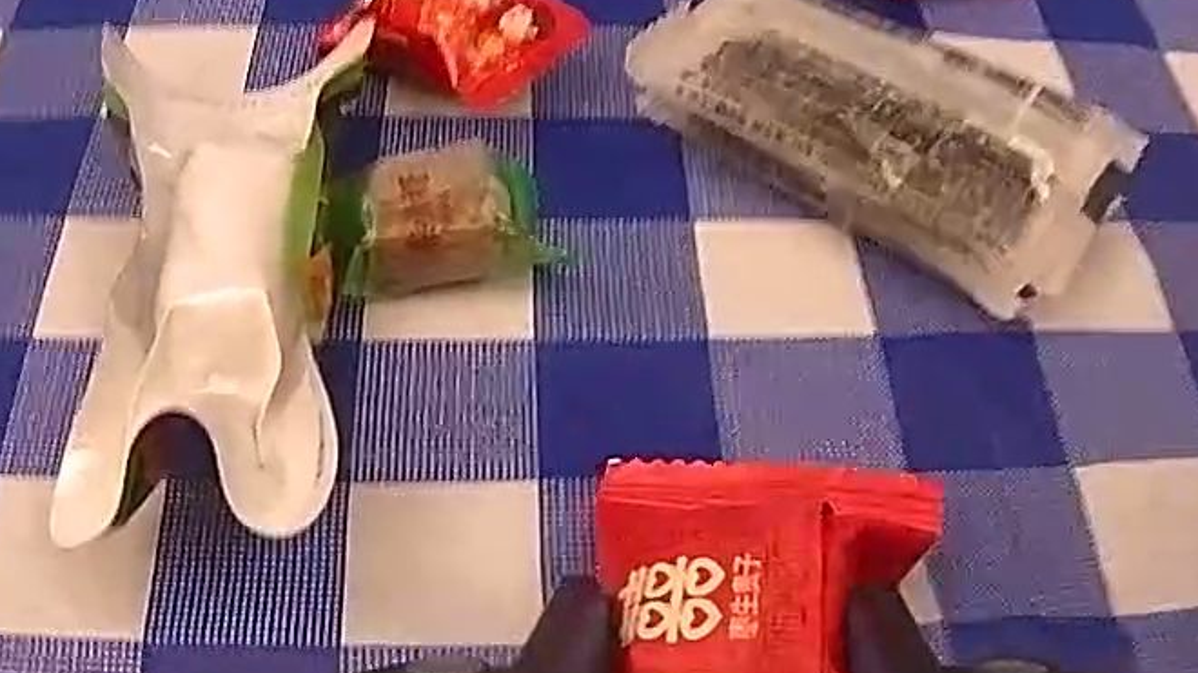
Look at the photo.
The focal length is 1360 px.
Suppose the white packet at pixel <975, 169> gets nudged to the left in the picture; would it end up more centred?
yes

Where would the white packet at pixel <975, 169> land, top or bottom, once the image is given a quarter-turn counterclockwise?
top

